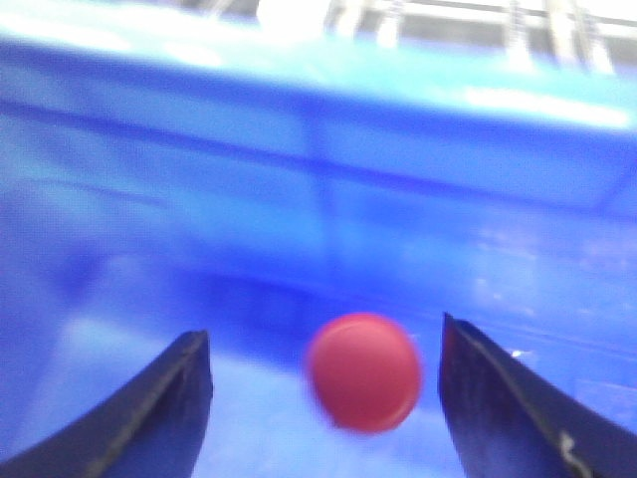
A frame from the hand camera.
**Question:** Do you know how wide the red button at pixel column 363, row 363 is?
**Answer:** 0.038 m

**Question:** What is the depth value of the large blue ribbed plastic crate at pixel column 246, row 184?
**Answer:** 0.171 m

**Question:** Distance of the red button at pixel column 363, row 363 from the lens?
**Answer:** 0.174 m

